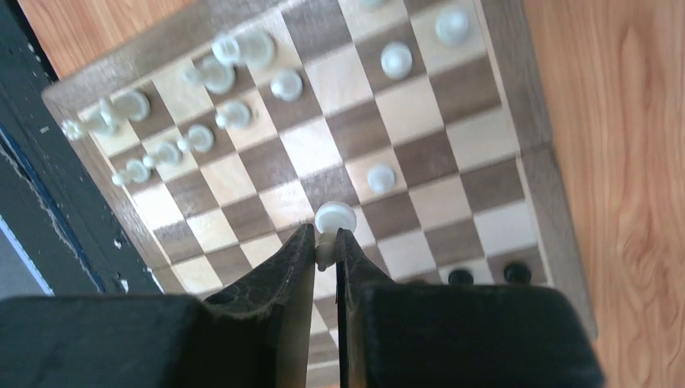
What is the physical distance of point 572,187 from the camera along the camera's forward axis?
0.216 m

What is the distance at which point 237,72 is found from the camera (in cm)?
20.0

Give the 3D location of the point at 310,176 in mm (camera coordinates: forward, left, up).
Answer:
(216, 18, 9)

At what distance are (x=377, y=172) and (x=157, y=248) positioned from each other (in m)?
0.175

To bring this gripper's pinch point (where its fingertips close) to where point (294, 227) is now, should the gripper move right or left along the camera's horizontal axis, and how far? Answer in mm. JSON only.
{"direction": "left", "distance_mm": 24}

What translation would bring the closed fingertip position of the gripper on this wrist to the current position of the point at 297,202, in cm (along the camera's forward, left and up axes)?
(7.5, 2.1, 1.1)

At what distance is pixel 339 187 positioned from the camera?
8.46 inches

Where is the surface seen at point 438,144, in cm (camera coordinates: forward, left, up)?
(19.5, -5.6, 2.7)

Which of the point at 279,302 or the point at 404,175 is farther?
the point at 404,175

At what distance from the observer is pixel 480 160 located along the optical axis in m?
0.194

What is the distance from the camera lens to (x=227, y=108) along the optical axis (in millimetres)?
202

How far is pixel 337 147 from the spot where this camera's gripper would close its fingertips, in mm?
72

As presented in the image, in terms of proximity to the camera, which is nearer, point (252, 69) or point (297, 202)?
point (252, 69)

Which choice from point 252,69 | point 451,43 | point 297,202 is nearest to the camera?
point 451,43

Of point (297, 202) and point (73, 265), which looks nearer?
point (297, 202)

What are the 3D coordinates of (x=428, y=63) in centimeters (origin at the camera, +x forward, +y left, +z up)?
(18.1, -4.7, 6.7)

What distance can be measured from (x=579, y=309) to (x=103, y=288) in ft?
1.259

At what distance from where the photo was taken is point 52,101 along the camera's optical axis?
22.8 centimetres

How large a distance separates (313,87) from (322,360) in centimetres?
20.7

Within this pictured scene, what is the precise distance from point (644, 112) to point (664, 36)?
0.039 metres

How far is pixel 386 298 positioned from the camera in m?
0.034

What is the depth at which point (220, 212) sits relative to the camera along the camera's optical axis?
237 mm

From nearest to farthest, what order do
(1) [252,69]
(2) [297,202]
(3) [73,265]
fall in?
1. (1) [252,69]
2. (2) [297,202]
3. (3) [73,265]

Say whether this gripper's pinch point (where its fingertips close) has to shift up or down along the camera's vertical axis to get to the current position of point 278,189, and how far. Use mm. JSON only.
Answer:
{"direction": "up", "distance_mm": 20}

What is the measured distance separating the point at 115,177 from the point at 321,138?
13.1 cm

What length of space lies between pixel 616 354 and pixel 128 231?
1.229 ft

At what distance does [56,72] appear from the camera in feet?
0.813
